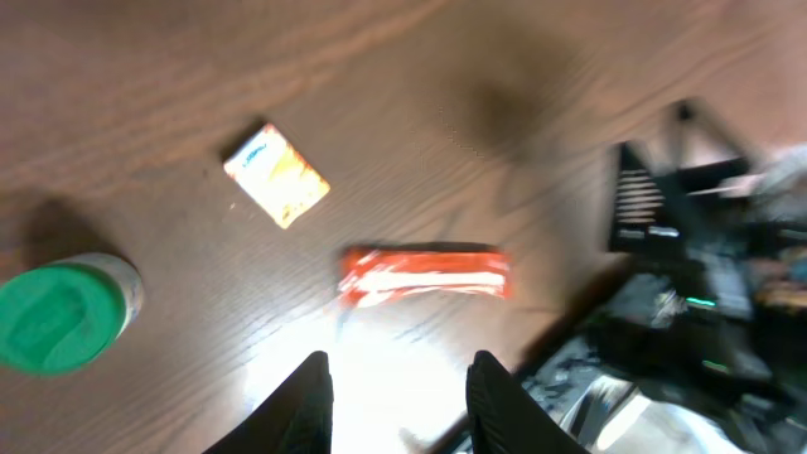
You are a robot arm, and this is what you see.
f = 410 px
How far should I advance the hand so its fingertips are level with the red-brown snack wrapper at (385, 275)? Give it in centimeters. Use a full sentence.
Answer: Along where the gripper points, the separation between its tips and the red-brown snack wrapper is 28.1 centimetres.
How far do the arm's fingertips sit from the round green lid? Give it in centimeters. Use a full sentence.
Answer: The gap from the gripper tips to the round green lid is around 26.6 centimetres.
How far do I shift left or right to line up with the red-brown snack wrapper? Give it in centimeters. Use a full sentence.
Answer: Measured sideways from the fingers, the position of the red-brown snack wrapper is 2.2 centimetres to the left.
